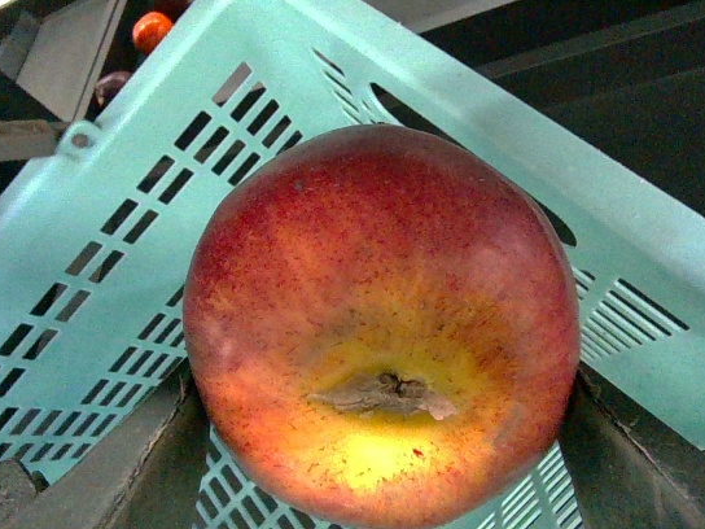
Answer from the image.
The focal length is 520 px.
what depth is the spot at (244, 74) at
Measure in centimetres. Roughly is fine.
Answer:
roughly 27 cm
Depth-wise, how much farther is the spot at (638, 25) than the spot at (582, 499)? Measure in centimetres. Roughly is fine.
Answer:
roughly 44 cm
Depth of the spot at (390, 317) from the viewer? Measure in centimetres. Roughly is fine.
Answer:
roughly 7 cm
What distance separates the spot at (390, 317) from the spot at (236, 29)? Measure in centimetres. Roughly is fine.
Answer:
roughly 21 cm
The spot at (149, 371) vs the spot at (543, 359), which is nearer the lens?
Answer:
the spot at (543, 359)
distance from camera to the spot at (236, 29)? Measure in centimetres. Roughly is fine.
Answer:
roughly 24 cm
